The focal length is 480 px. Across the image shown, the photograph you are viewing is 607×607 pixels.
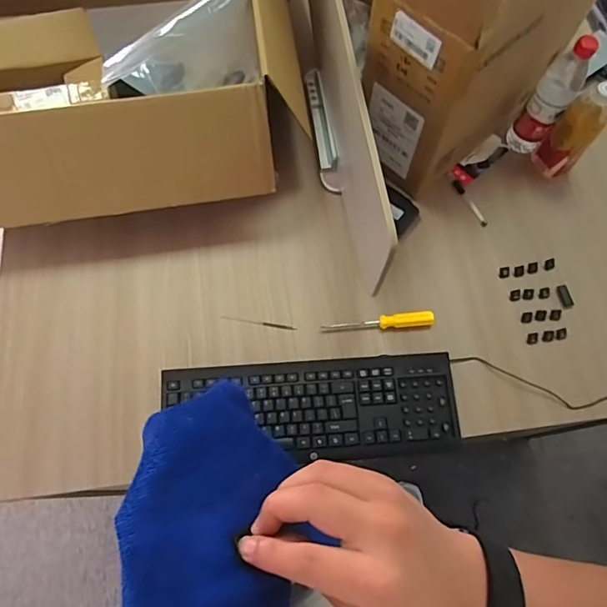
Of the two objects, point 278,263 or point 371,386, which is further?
point 278,263

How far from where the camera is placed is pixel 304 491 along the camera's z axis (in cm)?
28.4

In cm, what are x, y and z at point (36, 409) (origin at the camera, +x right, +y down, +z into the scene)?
(-40.8, 16.2, 73.8)

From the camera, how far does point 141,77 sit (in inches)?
26.54

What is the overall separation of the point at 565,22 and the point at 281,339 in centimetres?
66.8

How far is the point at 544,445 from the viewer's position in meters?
1.480

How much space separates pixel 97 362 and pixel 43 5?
2.167ft

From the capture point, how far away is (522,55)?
2.535 ft

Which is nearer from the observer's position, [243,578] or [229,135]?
[243,578]

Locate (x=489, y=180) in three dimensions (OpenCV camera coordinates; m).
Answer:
(0.349, -0.231, 0.909)

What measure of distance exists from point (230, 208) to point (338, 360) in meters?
0.336

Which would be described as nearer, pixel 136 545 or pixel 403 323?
pixel 136 545

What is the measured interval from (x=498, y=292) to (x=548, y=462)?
2.987ft

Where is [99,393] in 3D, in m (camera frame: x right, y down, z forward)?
(-0.314, 0.138, 0.745)

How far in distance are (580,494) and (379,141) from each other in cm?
124.3

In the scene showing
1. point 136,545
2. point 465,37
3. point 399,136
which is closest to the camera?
point 136,545

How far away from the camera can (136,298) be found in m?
0.795

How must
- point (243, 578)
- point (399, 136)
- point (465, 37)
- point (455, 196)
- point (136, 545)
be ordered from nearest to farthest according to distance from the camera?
1. point (136, 545)
2. point (243, 578)
3. point (465, 37)
4. point (399, 136)
5. point (455, 196)

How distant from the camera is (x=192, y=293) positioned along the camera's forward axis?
0.804 m

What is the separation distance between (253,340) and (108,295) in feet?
0.820

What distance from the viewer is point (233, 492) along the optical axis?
304mm

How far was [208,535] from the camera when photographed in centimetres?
28.1

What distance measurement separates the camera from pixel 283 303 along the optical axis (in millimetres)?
810
